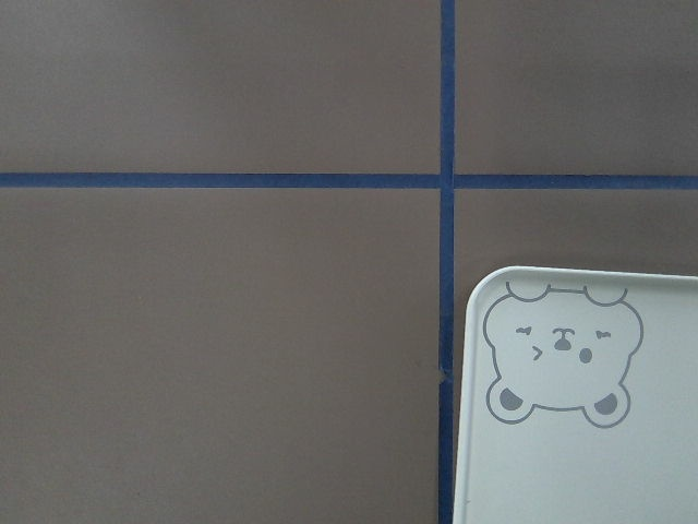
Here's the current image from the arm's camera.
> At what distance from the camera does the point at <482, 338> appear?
35.3 cm
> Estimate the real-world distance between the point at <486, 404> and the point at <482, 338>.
4.6 cm
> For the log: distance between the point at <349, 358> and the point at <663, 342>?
22.1 cm
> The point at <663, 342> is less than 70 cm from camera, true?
yes
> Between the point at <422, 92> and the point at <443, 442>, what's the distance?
24.5 cm
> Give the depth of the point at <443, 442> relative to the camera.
35.6 cm
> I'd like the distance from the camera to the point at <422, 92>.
35.4 cm
